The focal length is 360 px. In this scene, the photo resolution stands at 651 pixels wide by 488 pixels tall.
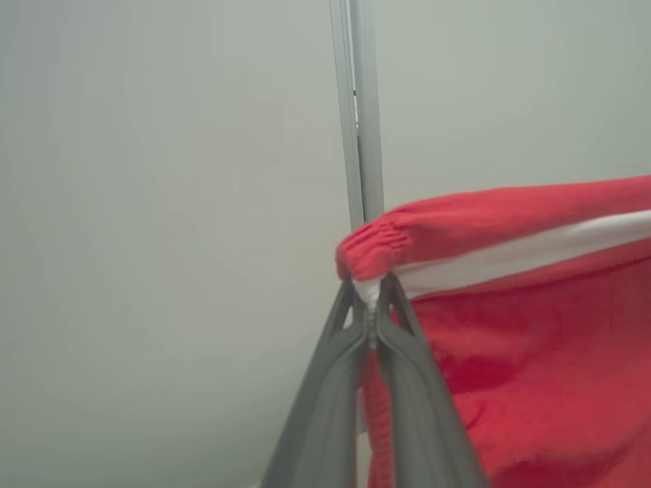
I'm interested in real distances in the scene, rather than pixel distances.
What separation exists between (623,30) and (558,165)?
391 mm

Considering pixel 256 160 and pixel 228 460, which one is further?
pixel 228 460

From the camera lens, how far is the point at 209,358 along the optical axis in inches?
24.57

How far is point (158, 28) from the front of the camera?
50.9cm

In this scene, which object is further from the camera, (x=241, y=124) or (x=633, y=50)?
(x=633, y=50)

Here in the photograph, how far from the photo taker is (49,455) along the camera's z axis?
0.558 meters

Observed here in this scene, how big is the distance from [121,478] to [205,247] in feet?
1.341

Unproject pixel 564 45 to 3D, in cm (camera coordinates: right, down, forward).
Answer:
(55.2, -46.5, 75.7)

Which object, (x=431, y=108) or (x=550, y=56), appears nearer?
(x=431, y=108)

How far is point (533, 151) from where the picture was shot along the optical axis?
2.620ft

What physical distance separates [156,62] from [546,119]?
0.802 m

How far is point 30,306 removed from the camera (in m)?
0.517

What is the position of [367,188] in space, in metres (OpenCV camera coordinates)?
(0.081, -0.104, 0.676)

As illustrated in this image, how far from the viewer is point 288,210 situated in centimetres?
62.5

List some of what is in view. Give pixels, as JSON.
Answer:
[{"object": "garment", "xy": [602, 328]}]

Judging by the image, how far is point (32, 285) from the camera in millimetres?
513

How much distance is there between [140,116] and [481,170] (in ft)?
2.095

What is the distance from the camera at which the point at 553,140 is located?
2.671ft
